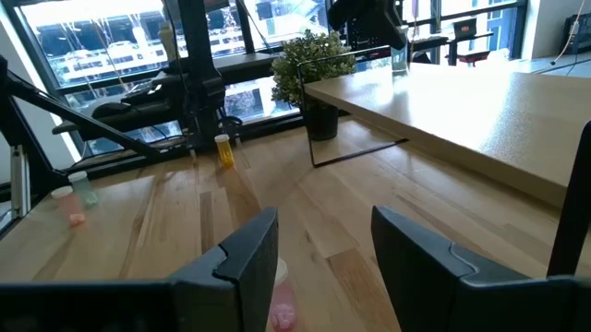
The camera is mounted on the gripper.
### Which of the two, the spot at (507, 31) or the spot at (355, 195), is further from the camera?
The spot at (507, 31).

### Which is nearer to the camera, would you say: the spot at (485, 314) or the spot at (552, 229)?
The spot at (485, 314).

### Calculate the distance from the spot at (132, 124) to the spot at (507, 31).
518.4 centimeters.

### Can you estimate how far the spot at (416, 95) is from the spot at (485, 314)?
30.2 centimeters.

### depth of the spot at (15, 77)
54.9 centimeters.

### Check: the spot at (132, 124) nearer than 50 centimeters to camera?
No.

